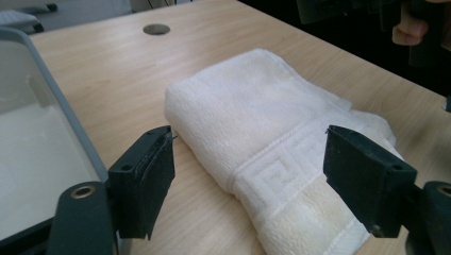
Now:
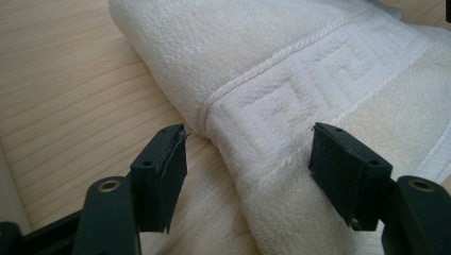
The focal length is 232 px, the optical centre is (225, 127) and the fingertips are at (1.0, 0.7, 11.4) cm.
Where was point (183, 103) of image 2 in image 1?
[218, 174]
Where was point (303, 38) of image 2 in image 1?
[285, 133]
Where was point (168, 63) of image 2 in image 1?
[208, 151]
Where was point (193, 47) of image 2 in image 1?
[223, 142]
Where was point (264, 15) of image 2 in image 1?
[262, 120]
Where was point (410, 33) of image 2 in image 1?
[353, 121]
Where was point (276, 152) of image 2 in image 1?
[275, 201]
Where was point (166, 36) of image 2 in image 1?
[206, 135]
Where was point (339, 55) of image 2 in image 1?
[308, 141]
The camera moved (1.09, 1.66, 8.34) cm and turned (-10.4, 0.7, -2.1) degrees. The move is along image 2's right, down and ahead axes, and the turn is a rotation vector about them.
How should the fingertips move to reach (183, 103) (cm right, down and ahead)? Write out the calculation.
Same point in image 1: (218, 174)
Lens distortion: small
Corrected for the turn = (218, 174) rotated by (10.4, -0.7, 2.1) degrees = (214, 131)
Shift in x = 214 - 183 = 31 px
Pixels from centre = 214 - 225 = -11 px
Depth = (focal length * move right - pixels from centre * move ahead) / shift = (232 * 1.09 - (-11) * 8.34) / 31 = (252.88 - (-91.74)) / 31 = 344.62 / 31 = 11.1 cm
Right of the camera = (x - centre x) * depth / focal length = (183 - 225) * 11.1 / 232 = -2.0 cm
Down from the camera = (y - centre y) * depth / focal length = (103 - 127) * 11.1 / 232 = -1.1 cm
Offset = (right, down, depth) - fingertips = (-2.0, -1.1, 11.1) - (1.0, 0.7, 11.4) = (-3.0, -1.8, -0.3) cm
If I closed now, would that point be between the fingertips? no
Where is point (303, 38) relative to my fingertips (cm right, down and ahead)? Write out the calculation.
Same point in image 1: (285, 133)
Lens distortion: small
Corrected for the turn = (285, 133) rotated by (10.4, -0.7, 2.1) degrees = (283, 93)
Shift in y = 93 - 38 = 55 px
Pixels from centre = 93 - 127 = -34 px
Depth = (focal length * move down - pixels from centre * move ahead) / shift = (232 * 1.66 - (-34) * 8.34) / 55 = (385.12 - (-283.56)) / 55 = 668.68 / 55 = 12.2 cm
Right of the camera = (x - centre x) * depth / focal length = (303 - 225) * 12.2 / 232 = 4.1 cm
Down from the camera = (y - centre y) * depth / focal length = (38 - 127) * 12.2 / 232 = -4.7 cm
Offset = (right, down, depth) - fingertips = (4.1, -4.7, 12.2) - (1.0, 0.7, 11.4) = (3.1, -5.4, 0.8) cm
If I closed now, would that point be between the fingertips? no
